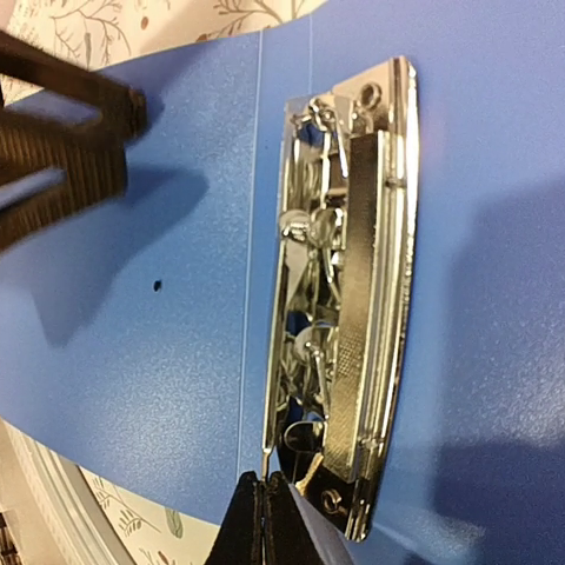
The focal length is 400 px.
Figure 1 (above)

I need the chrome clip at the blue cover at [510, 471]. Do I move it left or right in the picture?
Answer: right
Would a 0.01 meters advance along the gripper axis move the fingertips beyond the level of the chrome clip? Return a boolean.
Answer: false
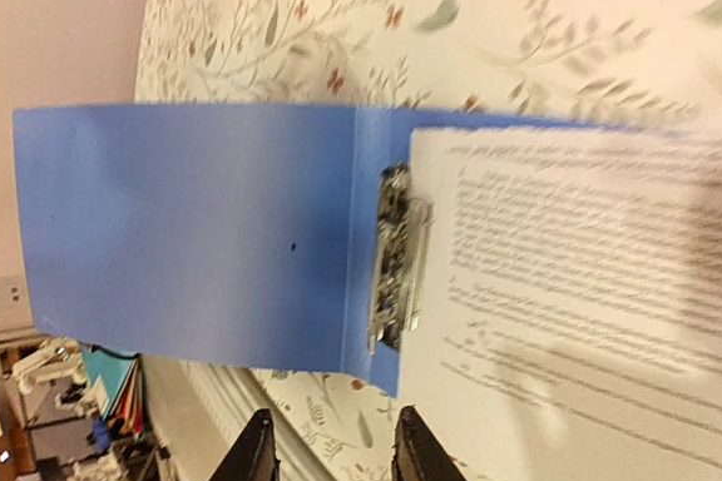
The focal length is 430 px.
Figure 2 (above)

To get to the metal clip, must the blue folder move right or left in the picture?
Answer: right
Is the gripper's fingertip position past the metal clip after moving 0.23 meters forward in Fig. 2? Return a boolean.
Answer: true
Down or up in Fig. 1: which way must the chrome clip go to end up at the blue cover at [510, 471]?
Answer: down
